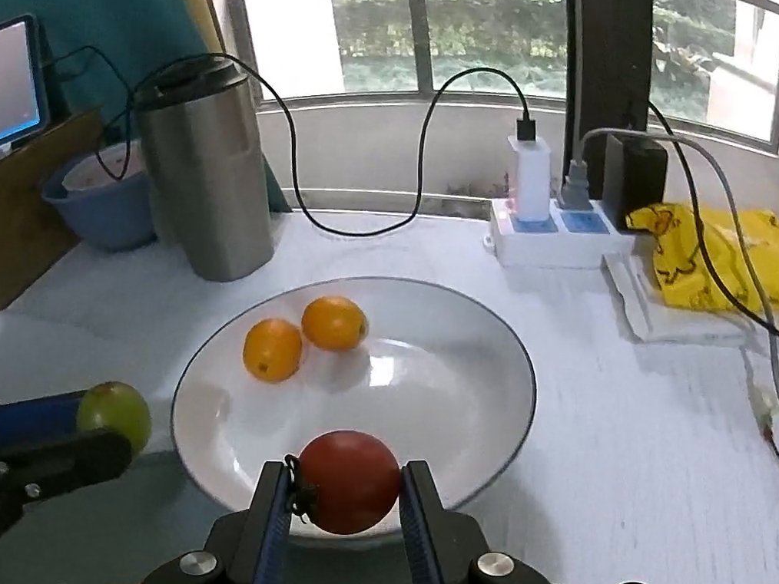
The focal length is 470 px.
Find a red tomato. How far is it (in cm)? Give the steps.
Position in the image: (351, 483)
Endpoints: (344, 430), (360, 533)
Span in pixels = √((360 - 344)² + (533 - 430)²) = 104 px
Actual span ≈ 2.7 cm
Distance = focal length · actual span / span in pixels = 470 · 2.7 / 104 = 12.2 cm
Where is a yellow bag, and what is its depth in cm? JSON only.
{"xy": [727, 264], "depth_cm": 20.9}
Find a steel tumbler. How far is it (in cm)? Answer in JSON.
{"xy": [205, 172], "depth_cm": 30.7}
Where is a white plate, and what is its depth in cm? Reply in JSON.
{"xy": [451, 341], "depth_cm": 26.3}
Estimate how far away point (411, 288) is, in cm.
28.4
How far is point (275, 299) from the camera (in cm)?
28.9
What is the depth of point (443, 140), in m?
1.720
